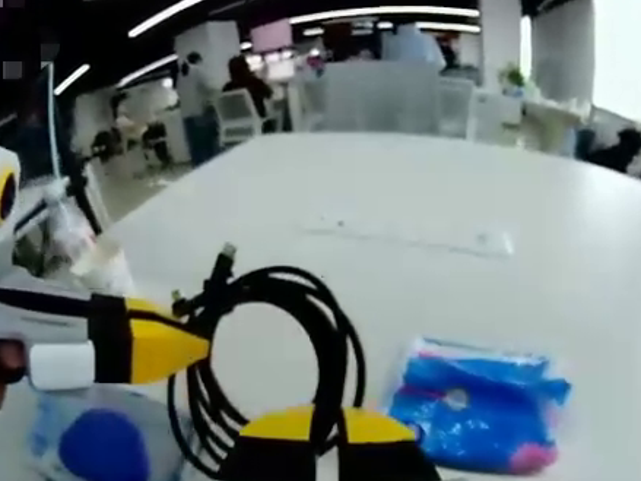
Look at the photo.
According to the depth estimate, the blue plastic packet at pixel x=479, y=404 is 17.5 cm from the camera.
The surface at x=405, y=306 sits 29.3 cm from the camera.
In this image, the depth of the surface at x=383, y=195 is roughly 51.4 cm.
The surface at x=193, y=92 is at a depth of 300.5 cm.
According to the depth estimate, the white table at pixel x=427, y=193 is 50.6 cm from the camera.
